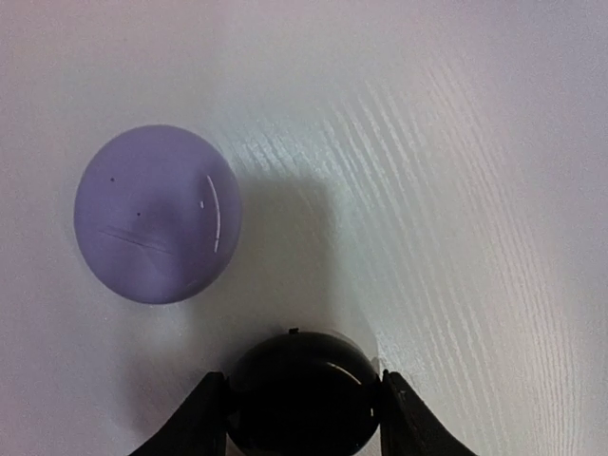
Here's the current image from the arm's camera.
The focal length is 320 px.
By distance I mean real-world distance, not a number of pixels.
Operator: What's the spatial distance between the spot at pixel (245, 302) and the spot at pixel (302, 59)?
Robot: 8.0cm
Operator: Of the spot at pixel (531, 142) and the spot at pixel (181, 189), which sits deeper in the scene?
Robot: the spot at pixel (531, 142)
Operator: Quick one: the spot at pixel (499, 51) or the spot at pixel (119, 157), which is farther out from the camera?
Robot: the spot at pixel (499, 51)
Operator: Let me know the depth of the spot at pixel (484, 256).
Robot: 10.4cm
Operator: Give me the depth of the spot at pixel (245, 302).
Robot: 9.8cm
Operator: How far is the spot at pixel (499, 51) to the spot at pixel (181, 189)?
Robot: 12.9cm
